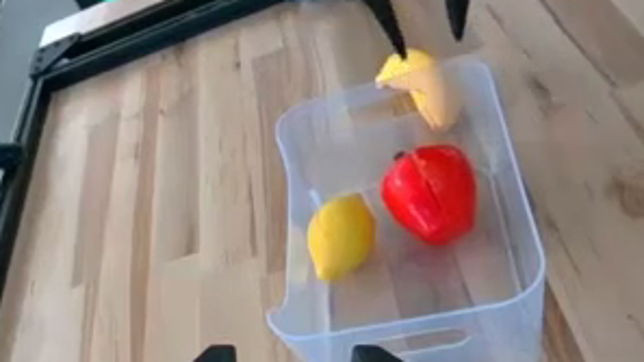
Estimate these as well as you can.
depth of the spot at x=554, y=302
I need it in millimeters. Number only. 419
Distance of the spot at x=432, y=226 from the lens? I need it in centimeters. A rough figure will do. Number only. 46
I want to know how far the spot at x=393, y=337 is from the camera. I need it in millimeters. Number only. 368
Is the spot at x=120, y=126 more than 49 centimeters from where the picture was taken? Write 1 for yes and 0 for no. 1
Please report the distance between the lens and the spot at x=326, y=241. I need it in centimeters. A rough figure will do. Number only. 47
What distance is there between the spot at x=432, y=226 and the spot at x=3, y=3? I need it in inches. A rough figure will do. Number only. 162
